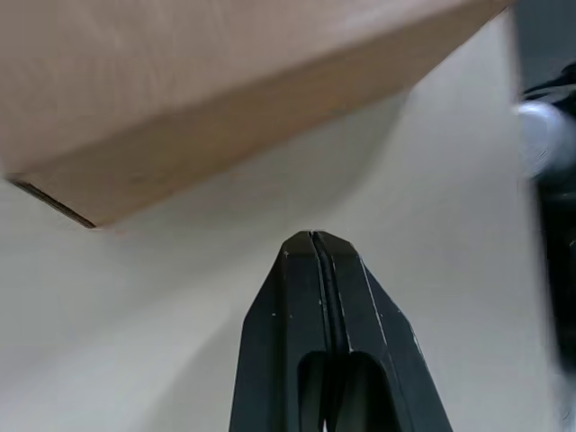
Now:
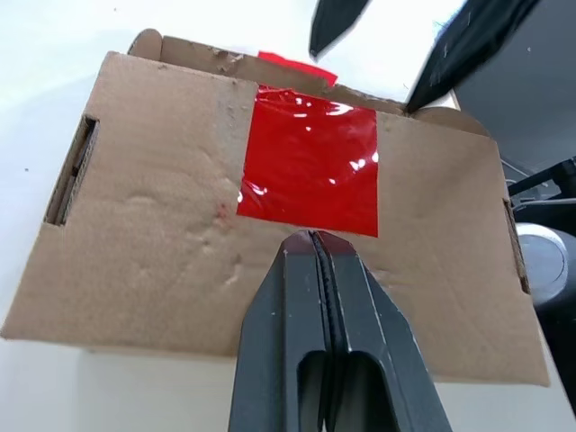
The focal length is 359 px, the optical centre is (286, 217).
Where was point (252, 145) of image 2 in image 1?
out of view
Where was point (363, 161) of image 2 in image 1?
out of view
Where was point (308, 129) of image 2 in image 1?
out of view
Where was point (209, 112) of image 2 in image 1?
out of view
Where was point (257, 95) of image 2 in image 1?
out of view
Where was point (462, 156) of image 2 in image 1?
out of view
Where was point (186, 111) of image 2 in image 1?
out of view
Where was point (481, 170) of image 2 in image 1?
out of view
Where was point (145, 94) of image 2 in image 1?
out of view
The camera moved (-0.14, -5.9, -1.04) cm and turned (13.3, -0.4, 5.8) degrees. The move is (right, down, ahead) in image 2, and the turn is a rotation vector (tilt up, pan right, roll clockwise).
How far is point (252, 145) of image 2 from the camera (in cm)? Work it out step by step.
Same point in image 1: out of view, so can't triangulate
Estimated depth ≈ 11.4 cm
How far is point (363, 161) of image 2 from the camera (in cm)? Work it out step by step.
Same point in image 1: out of view, so can't triangulate
Estimated depth ≈ 12.1 cm
